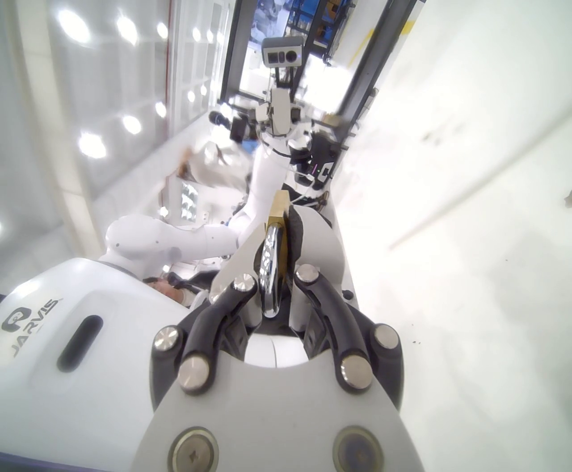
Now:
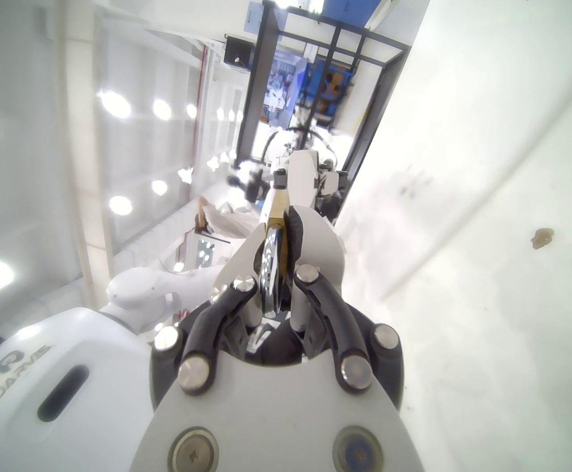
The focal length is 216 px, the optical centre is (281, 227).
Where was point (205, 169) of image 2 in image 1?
[183, 103]
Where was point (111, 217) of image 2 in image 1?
[83, 160]
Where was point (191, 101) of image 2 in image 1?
[161, 18]
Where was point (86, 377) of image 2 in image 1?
[101, 326]
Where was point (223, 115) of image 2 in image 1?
[200, 36]
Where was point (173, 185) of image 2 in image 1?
[148, 122]
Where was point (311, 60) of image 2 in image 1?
out of view
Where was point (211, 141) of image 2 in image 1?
[187, 68]
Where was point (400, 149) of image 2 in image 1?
[424, 88]
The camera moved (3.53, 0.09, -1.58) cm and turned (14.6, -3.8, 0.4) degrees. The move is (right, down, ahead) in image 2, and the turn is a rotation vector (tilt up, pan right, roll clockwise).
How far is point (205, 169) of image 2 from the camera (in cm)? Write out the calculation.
Match in image 1: (183, 103)
Lens distortion: small
Corrected for the turn = (183, 103) rotated by (-14.6, 3.8, -0.4) degrees = (208, 171)
Shift in x = 208 - 205 = 3 px, too small to triangulate
Depth: about 560.8 cm
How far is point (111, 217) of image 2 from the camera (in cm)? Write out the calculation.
Match in image 1: (83, 160)
Lens distortion: too large to triangulate
Depth: about 379.6 cm
